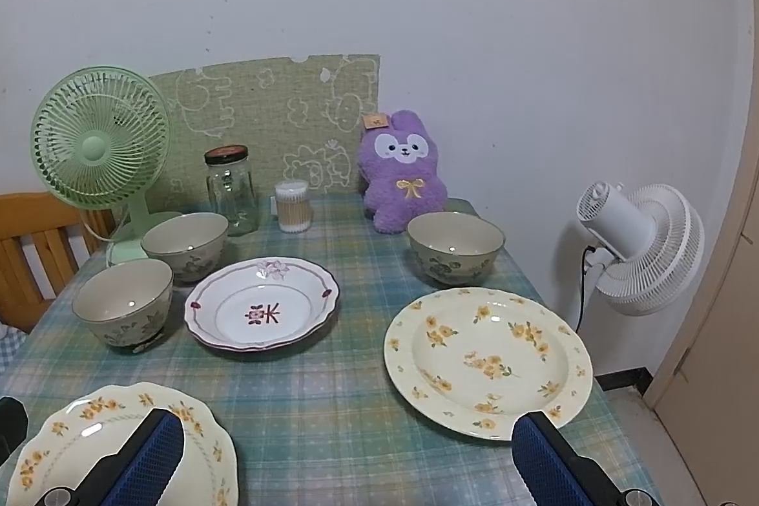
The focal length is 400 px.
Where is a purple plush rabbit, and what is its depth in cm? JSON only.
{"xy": [402, 168], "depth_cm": 60.0}
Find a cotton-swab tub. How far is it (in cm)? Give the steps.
Pixel: (292, 207)
Endpoints: (292, 180), (292, 233)
Apparent size = 233 − 180 = 53 px
Actual size ≈ 8.6 cm
Distance = focal length × actual size / apparent size = 400 × 8.6 / 53 = 64.9 cm
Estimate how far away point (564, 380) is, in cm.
32.1
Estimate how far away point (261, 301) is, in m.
0.47
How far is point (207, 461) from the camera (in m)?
0.28
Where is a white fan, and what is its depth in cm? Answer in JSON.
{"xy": [640, 245], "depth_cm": 60.2}
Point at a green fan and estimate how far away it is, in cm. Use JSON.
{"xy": [101, 148], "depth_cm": 42.7}
